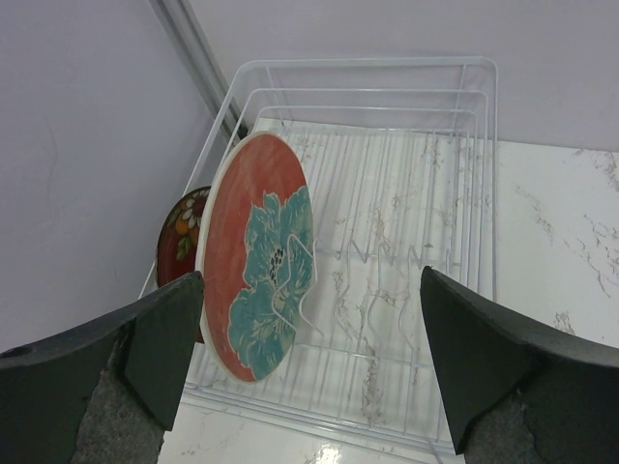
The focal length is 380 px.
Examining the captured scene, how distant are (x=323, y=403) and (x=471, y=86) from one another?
1.286 feet

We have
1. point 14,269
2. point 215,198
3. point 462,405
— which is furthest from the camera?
point 14,269

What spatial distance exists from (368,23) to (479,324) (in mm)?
406

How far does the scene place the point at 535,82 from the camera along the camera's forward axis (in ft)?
1.355

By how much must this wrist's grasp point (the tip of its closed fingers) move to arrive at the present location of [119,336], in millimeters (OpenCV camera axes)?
(-43, 5, -63)

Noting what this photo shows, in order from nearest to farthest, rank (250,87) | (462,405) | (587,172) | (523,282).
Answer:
(462,405) < (523,282) < (587,172) < (250,87)

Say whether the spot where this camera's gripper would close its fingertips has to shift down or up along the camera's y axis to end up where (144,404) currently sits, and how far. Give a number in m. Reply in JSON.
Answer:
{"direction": "down", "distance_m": 0.026}

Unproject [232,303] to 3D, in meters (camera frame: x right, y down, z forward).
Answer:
(-0.067, 0.057, 0.309)

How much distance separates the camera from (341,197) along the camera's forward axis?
1.644ft

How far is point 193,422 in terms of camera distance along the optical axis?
0.399m

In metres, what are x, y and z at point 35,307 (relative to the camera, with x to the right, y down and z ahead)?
(-0.270, 0.072, 0.362)

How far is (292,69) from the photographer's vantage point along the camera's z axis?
0.497 m

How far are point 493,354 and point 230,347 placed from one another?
0.243 metres

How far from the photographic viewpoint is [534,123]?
46.0 cm

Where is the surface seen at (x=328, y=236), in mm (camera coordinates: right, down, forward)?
(17, 4, 476)

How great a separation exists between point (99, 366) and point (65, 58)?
38.5 centimetres

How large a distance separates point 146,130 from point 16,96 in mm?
150

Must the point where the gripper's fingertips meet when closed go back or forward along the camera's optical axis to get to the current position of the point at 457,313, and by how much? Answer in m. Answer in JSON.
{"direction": "back", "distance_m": 0.040}

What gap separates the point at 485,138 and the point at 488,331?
46.0 cm

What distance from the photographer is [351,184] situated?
508 mm

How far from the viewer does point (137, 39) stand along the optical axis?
426 millimetres

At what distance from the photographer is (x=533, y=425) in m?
0.072

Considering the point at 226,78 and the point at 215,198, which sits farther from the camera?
the point at 226,78

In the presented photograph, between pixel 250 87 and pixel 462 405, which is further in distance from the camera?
pixel 250 87

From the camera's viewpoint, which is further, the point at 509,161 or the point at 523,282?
the point at 509,161

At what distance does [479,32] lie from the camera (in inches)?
15.13

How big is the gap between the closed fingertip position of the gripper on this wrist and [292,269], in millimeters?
266
